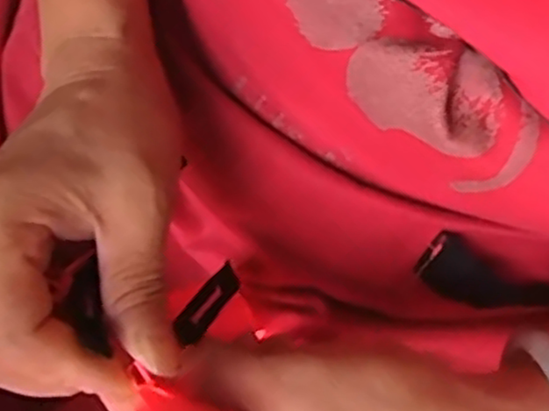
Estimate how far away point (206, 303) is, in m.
0.258
